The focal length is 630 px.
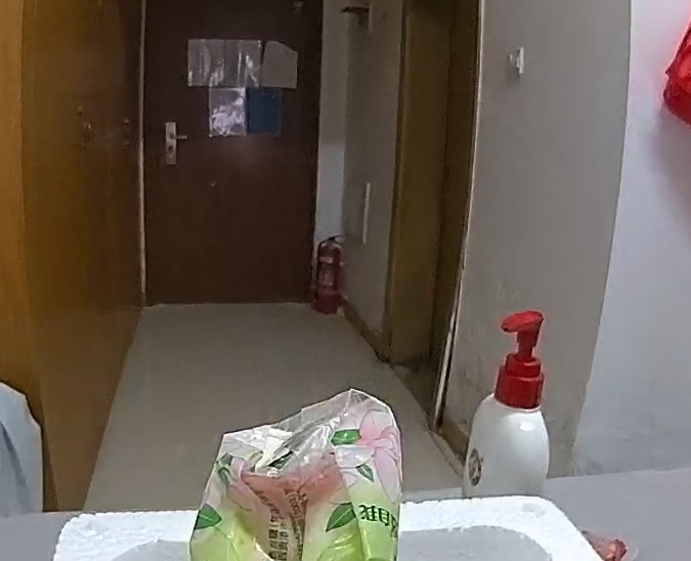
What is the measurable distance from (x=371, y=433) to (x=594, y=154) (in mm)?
1477

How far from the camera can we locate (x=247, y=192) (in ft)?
12.355

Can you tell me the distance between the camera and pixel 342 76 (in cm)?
373.0

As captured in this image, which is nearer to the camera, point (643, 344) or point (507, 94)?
point (643, 344)

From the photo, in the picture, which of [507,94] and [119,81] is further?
[119,81]

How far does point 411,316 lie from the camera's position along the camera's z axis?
292.5 centimetres

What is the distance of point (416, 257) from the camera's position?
9.418ft

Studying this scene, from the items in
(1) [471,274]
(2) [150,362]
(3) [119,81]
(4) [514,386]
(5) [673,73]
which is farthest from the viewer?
(2) [150,362]

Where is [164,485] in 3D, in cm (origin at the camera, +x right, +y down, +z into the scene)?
(-55.7, 62.0, 180.5)

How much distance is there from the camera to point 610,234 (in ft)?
4.481

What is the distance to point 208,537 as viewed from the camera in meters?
0.104

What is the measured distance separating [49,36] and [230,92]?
7.750 ft

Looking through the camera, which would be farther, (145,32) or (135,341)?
(145,32)

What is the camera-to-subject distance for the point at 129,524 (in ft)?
0.609

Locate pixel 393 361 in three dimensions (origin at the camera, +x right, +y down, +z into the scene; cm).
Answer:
(22.8, 38.1, 296.7)

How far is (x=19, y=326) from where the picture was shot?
1.213 metres

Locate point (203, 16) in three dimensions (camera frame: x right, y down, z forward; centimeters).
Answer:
(-78.4, -161.2, 347.6)

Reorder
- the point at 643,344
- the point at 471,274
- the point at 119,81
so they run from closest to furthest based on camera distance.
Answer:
the point at 643,344 → the point at 471,274 → the point at 119,81

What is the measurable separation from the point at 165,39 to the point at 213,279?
4.996 feet

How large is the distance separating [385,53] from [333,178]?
104.8 cm

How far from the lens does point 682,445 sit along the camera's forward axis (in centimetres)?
153.6

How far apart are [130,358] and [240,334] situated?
0.645 meters

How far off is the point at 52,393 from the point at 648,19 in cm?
164.6
